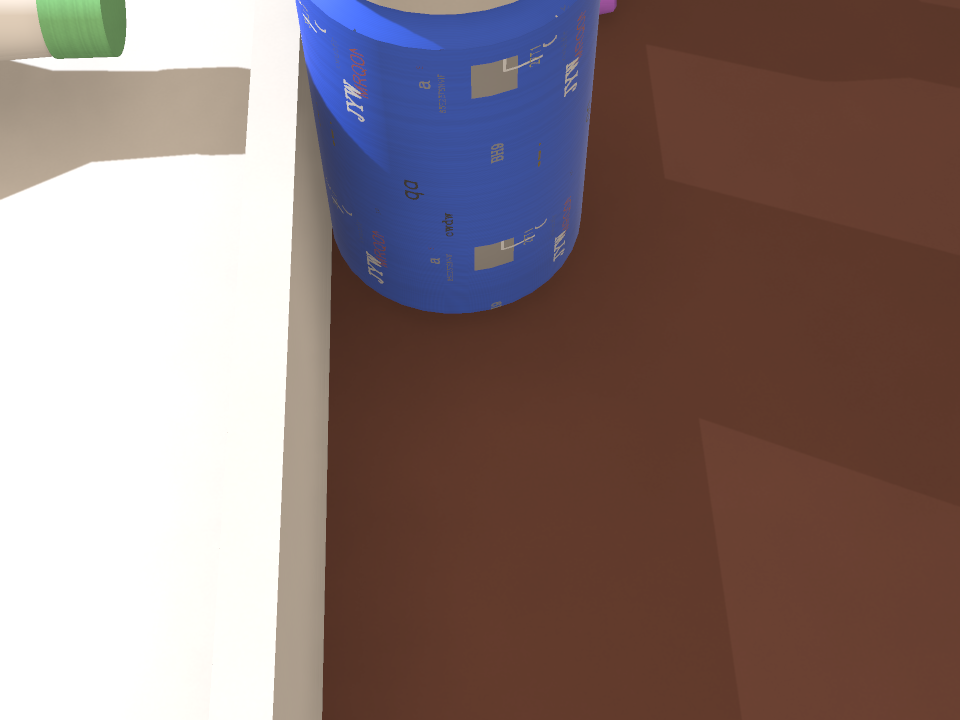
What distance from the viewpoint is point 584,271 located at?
0.372 meters

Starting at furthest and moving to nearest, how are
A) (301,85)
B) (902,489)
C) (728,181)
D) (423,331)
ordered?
(728,181)
(423,331)
(902,489)
(301,85)

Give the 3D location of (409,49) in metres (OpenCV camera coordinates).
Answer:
(-0.014, -0.063, 0.277)

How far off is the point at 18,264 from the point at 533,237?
0.142 meters

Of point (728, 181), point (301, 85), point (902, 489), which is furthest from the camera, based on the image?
point (728, 181)

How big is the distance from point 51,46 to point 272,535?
0.620 feet

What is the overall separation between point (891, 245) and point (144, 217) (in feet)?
0.677

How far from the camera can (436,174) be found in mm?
310

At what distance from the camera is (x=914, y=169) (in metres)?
0.390

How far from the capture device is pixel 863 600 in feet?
1.057

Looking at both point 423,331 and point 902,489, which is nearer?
point 902,489

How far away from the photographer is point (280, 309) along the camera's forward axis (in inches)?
10.88

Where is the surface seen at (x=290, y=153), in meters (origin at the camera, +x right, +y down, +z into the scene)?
(-0.041, -0.045, 0.298)

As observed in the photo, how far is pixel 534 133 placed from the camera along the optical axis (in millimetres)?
307

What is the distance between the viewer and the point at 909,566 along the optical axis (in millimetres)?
326

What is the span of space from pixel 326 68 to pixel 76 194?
0.118 m

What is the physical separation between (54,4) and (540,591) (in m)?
0.202

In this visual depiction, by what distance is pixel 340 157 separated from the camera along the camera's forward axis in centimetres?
32.3

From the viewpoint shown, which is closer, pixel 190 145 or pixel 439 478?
pixel 439 478

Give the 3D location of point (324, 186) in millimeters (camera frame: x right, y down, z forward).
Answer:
(-41, -46, 363)

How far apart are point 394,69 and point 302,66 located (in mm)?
44

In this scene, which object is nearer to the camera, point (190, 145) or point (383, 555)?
point (383, 555)

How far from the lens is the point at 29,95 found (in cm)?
40.4
